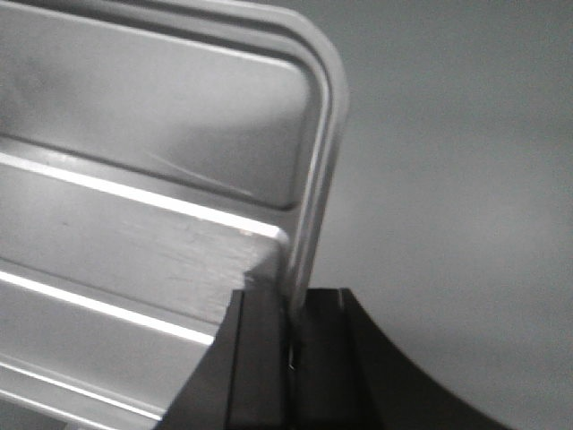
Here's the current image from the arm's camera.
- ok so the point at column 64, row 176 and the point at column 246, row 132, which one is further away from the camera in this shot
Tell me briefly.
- That's the point at column 64, row 176.
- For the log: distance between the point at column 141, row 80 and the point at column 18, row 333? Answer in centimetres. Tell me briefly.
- Roughly 11.1 centimeters.
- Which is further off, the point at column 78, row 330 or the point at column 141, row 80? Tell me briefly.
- The point at column 78, row 330 is further away.
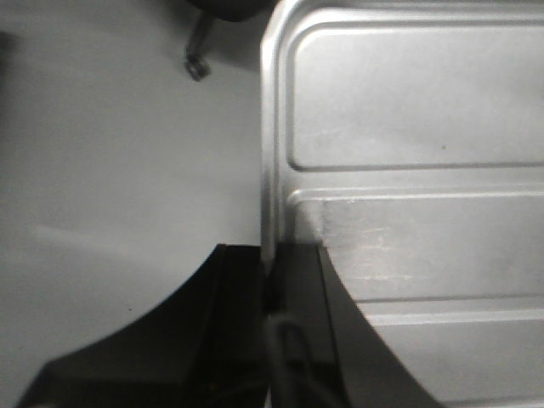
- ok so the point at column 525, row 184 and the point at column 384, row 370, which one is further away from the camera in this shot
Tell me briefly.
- That's the point at column 525, row 184.
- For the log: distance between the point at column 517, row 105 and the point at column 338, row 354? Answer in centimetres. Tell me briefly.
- Roughly 9.8 centimeters.
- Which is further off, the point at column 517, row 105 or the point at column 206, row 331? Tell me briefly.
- The point at column 517, row 105 is further away.
